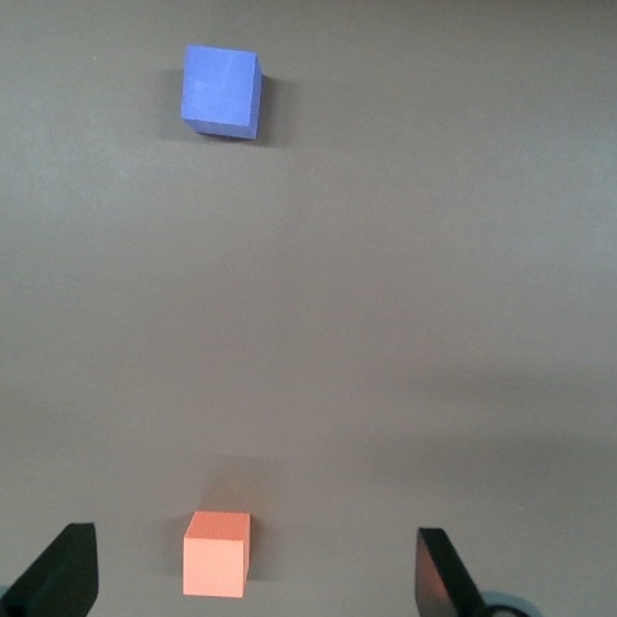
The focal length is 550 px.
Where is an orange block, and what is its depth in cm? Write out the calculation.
Pixel: (217, 553)
Edges: (214, 595), (218, 511)
Apparent size = √((218 − 214)² + (595 − 511)²) = 84 px
Physical size ≈ 8.1 cm
Distance = focal length × physical size ÷ apparent size = 550 × 8.1 ÷ 84 = 53.0 cm
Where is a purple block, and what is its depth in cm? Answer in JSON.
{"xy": [221, 92], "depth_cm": 45.2}
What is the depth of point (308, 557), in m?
0.589
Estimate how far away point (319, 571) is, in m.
0.592
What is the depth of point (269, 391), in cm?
55.9
